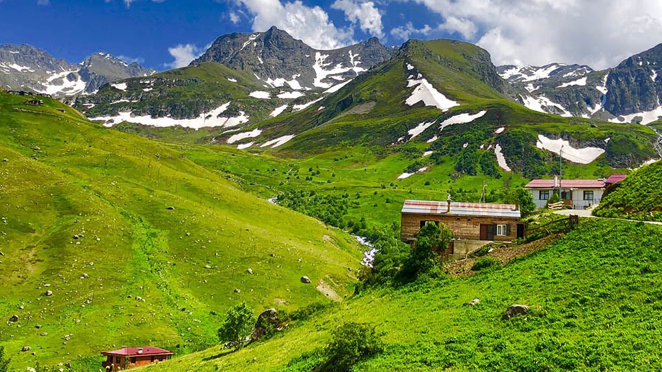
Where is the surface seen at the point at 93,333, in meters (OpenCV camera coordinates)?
(-29.31, 18.37, 60.25)

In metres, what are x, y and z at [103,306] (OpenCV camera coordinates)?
(-31.08, 16.57, 66.45)

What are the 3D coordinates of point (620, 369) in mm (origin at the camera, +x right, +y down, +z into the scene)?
(11251, 7130, 17301)

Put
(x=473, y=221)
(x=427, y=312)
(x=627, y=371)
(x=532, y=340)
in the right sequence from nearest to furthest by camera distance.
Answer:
(x=627, y=371), (x=532, y=340), (x=427, y=312), (x=473, y=221)

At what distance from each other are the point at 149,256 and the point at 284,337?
47055 mm

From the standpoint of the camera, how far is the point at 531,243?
40260 mm

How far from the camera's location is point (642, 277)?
84.5 feet

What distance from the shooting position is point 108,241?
81626 mm

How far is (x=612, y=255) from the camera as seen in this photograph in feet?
99.6

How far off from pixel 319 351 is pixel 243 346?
20.6 m

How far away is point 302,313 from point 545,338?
31306mm

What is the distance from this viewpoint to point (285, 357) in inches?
1255

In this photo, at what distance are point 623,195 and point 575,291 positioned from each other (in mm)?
22019

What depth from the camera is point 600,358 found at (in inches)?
752

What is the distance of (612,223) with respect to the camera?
116 ft

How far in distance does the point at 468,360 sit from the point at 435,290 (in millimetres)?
14779

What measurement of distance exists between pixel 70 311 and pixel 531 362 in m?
62.4

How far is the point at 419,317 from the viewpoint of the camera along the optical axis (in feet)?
104

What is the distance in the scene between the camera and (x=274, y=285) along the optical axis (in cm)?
7861

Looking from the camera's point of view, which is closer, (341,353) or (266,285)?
(341,353)

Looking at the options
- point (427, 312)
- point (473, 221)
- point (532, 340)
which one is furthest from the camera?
point (473, 221)

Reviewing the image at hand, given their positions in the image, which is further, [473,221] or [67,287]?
[67,287]

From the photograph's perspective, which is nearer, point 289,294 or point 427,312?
point 427,312
